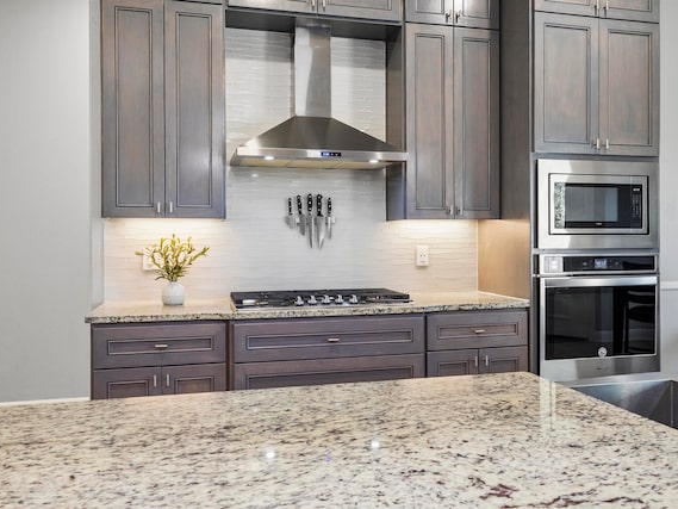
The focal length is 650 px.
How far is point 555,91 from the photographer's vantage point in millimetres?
3528

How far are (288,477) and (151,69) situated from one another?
282cm

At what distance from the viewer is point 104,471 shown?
1.03m

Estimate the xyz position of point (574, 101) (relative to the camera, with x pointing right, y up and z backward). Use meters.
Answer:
(1.30, 0.84, -3.56)

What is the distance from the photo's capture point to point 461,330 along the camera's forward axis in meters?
3.43

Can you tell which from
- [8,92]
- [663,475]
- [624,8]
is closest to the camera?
[663,475]

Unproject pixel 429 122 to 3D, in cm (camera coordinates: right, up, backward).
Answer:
(52, 75, -370)

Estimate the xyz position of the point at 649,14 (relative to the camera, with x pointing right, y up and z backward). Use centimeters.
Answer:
(177, 136, -368)

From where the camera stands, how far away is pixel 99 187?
3.27 m

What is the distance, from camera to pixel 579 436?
1179 mm

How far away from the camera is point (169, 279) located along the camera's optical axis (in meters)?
3.47

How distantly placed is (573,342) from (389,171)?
1.45 metres

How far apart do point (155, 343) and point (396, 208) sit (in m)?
1.56

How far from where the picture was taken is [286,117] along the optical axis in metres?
3.82

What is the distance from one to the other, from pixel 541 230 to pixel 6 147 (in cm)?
267

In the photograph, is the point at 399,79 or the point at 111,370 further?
the point at 399,79

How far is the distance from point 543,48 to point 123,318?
2.57 meters

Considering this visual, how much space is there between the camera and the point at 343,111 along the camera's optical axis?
3924mm

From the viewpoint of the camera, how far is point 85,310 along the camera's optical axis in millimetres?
3081

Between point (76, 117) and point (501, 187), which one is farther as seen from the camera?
point (501, 187)

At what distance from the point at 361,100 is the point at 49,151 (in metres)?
1.79

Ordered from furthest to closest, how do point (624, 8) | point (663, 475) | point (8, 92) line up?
point (624, 8) → point (8, 92) → point (663, 475)

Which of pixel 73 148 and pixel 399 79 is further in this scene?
pixel 399 79
